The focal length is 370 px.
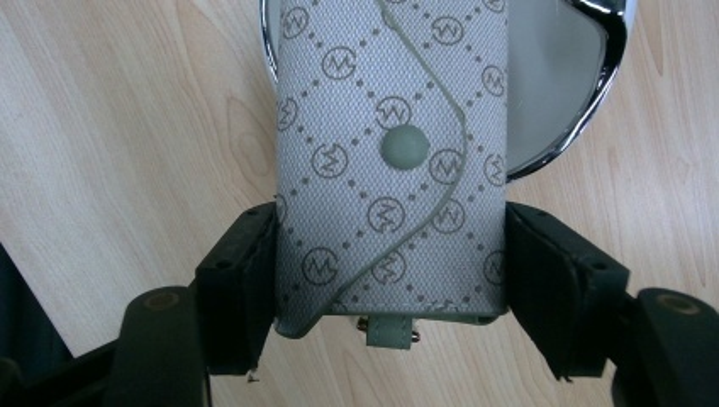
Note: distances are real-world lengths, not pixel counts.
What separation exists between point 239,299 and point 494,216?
5.6cm

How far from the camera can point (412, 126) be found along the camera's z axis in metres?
0.079

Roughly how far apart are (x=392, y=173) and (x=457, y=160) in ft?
0.048

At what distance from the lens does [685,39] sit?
0.255 metres

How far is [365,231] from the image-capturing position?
0.255 feet

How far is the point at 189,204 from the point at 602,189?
27.1 centimetres

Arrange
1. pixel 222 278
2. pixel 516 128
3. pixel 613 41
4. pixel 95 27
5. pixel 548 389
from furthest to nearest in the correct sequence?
1. pixel 548 389
2. pixel 95 27
3. pixel 516 128
4. pixel 613 41
5. pixel 222 278

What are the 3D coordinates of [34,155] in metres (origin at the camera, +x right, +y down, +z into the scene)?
(-0.160, -0.024, 0.181)

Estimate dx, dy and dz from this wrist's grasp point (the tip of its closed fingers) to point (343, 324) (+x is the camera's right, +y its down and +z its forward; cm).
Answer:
(-1.8, 6.9, 11.7)

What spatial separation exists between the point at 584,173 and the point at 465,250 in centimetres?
22.0

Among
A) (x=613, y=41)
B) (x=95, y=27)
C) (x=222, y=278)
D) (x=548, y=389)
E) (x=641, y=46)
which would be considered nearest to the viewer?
(x=222, y=278)

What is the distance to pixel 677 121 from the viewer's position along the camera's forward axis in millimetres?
264

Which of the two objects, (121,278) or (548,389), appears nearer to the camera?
(121,278)

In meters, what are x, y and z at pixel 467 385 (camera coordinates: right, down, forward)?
(0.076, 0.128, 0.256)

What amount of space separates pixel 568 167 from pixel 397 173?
0.717ft

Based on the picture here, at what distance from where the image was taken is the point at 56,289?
19.1 cm

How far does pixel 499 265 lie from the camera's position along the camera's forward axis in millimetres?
83

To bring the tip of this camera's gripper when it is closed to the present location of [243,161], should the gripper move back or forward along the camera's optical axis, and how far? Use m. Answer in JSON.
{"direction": "forward", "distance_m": 0.090}

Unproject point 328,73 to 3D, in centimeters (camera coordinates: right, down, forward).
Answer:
(-0.7, -2.8, 7.9)

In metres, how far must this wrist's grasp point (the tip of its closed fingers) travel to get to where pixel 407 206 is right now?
0.035

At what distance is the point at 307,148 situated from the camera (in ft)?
0.257

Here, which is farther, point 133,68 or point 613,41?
point 133,68

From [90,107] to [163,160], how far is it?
0.042 meters

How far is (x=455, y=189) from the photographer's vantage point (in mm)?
80

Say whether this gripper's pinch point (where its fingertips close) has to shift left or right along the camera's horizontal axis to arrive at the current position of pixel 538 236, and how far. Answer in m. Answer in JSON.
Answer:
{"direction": "right", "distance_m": 0.028}

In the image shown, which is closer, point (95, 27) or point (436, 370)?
point (95, 27)

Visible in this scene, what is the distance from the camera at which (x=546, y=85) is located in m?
0.137
